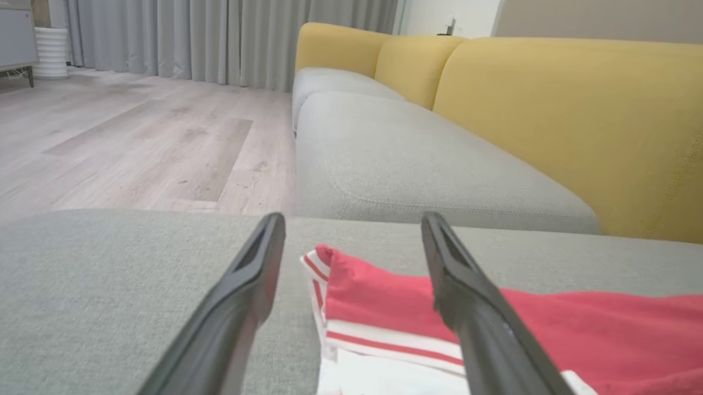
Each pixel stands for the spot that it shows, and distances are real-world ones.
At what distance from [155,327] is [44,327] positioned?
0.215ft

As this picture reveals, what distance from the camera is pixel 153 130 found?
67.76 inches

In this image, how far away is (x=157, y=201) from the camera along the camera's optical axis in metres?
1.085

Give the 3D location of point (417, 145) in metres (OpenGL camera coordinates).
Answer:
(0.144, 0.114, -0.755)

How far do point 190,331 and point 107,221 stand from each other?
342 millimetres

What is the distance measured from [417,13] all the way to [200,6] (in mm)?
1926

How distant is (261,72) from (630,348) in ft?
11.678

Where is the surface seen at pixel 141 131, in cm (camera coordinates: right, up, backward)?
(-104.6, 32.8, -169.0)

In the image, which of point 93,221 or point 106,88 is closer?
point 93,221

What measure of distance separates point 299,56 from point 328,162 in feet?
7.318

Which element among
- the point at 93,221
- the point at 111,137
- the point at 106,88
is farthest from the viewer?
the point at 106,88

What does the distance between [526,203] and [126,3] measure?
3658 millimetres

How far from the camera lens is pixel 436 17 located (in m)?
2.378

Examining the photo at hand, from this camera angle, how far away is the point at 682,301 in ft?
0.927

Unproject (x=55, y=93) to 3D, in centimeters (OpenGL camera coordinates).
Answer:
(-187.8, 66.5, -210.9)

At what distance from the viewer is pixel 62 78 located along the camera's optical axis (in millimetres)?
2491

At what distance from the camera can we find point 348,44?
2.567 meters

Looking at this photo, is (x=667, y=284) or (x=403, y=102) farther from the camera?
(x=403, y=102)

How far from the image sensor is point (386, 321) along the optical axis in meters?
0.217

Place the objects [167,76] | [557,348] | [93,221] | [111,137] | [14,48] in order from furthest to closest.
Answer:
[167,76]
[14,48]
[111,137]
[93,221]
[557,348]

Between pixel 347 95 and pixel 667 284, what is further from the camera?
pixel 347 95

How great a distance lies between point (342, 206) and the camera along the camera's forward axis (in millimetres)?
561

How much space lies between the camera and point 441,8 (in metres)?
2.297
